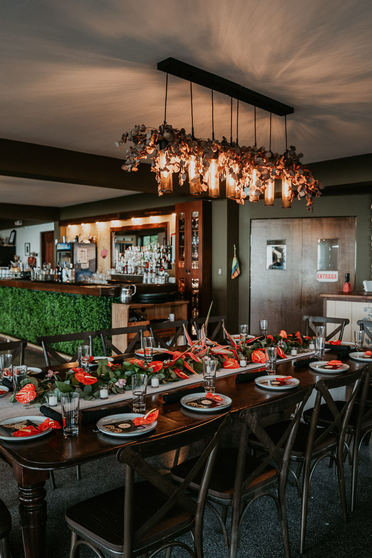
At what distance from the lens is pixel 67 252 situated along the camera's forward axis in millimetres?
11398

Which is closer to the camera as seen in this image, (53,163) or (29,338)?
(53,163)

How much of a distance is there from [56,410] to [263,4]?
249cm

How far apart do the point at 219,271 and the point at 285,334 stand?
4.22 m

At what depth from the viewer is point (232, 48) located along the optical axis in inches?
113

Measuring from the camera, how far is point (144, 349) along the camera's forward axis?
9.36 ft

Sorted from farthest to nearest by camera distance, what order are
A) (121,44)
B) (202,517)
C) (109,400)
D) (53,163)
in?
(53,163) → (121,44) → (109,400) → (202,517)

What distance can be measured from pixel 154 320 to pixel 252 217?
3058 mm

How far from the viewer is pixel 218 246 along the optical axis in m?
7.76

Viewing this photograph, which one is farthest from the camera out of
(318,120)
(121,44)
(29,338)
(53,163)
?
(29,338)

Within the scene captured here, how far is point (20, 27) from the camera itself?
2604mm

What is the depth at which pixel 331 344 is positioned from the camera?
3701mm

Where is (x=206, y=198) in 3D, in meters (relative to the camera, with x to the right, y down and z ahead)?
(0.37, -1.46, 7.62)

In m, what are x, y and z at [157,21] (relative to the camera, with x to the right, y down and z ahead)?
(-0.18, -1.57, 2.57)

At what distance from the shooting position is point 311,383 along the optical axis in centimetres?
258

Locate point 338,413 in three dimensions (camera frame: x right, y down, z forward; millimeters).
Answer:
(842, 745, 2328)

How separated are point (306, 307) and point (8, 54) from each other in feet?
19.1

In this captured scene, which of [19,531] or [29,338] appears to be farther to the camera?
[29,338]

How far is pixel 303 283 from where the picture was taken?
729cm

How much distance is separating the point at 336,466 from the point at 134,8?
2.91 meters

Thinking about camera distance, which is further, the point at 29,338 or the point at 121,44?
the point at 29,338

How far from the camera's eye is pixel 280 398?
1.82 m

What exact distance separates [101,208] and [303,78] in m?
7.77
